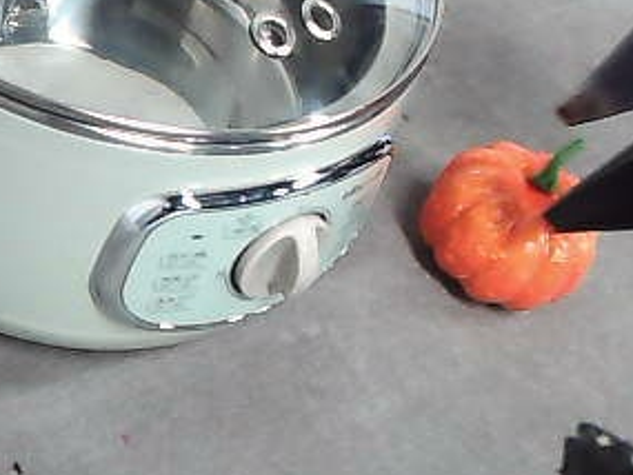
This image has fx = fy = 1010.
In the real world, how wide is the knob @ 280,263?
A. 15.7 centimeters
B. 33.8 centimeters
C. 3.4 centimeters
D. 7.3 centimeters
C
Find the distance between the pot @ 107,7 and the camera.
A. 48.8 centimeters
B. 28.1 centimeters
A
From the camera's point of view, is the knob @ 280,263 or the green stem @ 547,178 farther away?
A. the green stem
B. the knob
A
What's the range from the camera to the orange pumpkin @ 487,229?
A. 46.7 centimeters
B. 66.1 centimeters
A
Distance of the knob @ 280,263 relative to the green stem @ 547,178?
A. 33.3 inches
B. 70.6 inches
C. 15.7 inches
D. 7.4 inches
D
